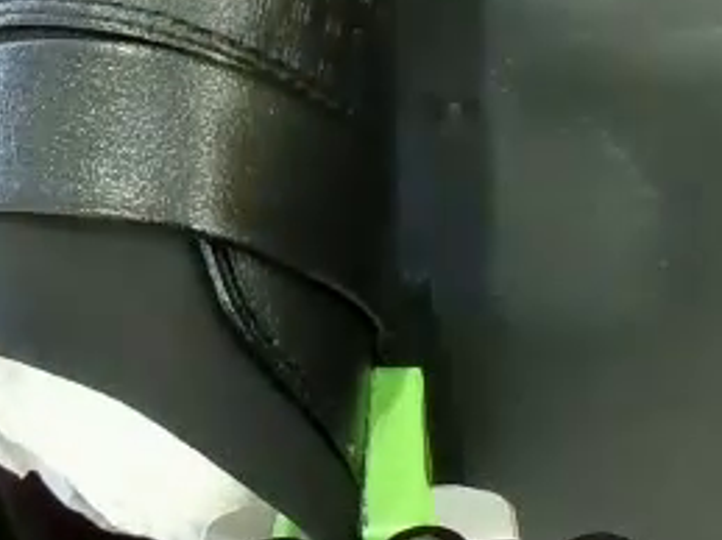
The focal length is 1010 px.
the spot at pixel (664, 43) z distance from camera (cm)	19
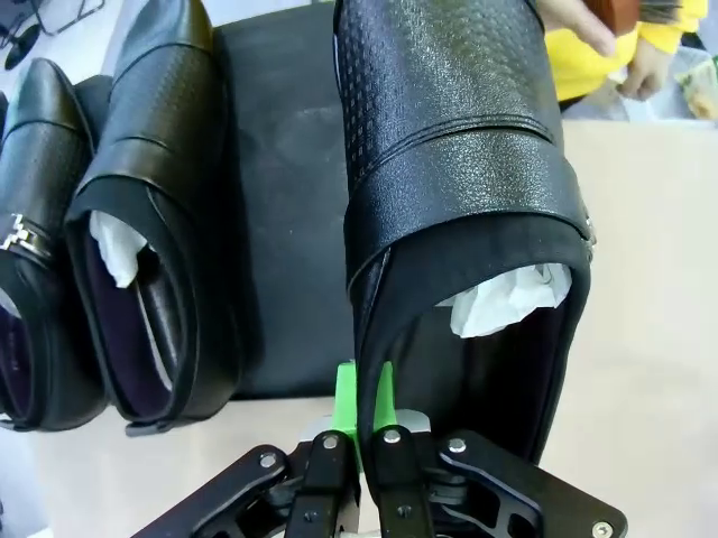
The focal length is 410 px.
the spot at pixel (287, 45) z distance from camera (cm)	23
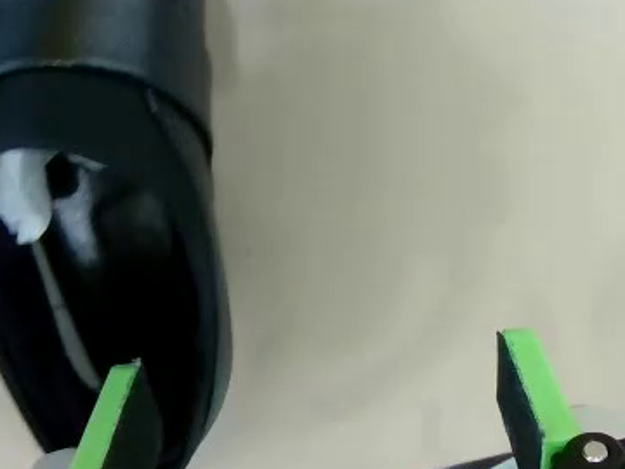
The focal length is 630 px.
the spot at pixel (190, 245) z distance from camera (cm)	14
